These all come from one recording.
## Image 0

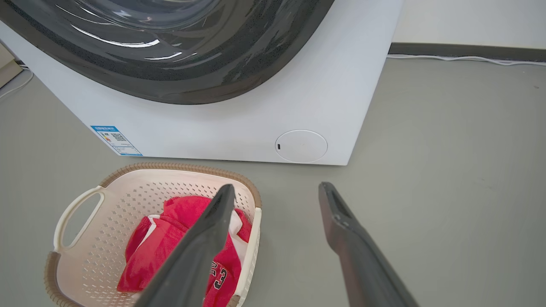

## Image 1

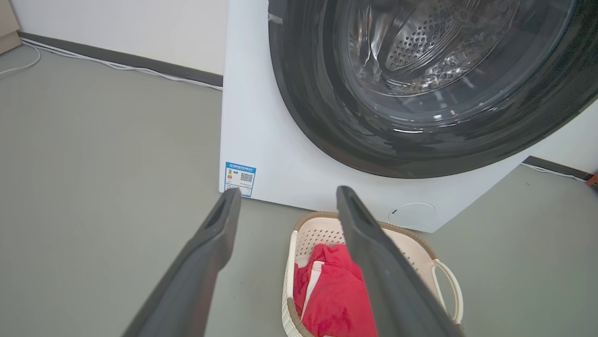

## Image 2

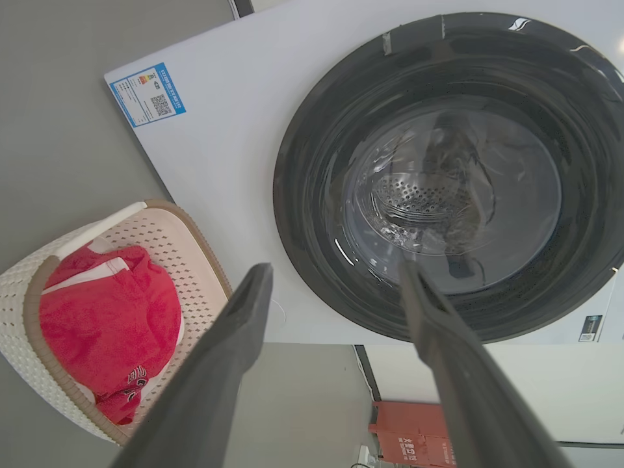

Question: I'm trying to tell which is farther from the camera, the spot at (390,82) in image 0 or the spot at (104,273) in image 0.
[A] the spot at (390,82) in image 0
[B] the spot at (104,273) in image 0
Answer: A

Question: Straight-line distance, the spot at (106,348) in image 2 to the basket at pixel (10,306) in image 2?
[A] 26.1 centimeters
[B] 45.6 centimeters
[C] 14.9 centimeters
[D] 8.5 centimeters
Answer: C

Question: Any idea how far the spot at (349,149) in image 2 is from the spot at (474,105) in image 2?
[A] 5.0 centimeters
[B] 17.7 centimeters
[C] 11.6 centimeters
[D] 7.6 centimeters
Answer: B

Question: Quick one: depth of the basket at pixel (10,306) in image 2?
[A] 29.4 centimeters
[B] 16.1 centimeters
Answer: A

